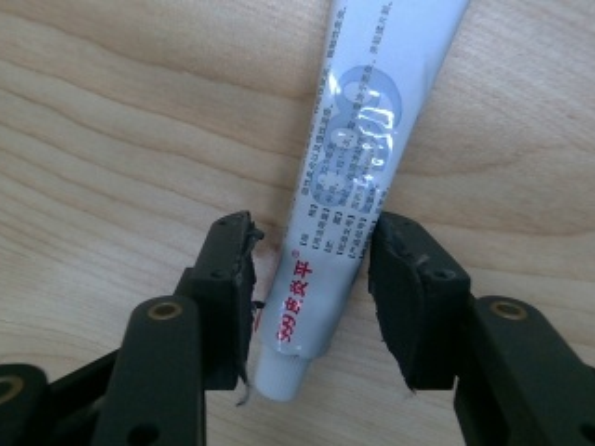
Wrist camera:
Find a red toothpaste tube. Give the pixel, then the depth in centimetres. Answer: can't see any red toothpaste tube
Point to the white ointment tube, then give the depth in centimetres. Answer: x=343, y=175, 8.9 centimeters
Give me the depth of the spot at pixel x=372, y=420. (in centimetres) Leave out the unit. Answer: 13.4
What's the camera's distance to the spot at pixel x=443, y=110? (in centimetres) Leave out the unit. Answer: 10.2
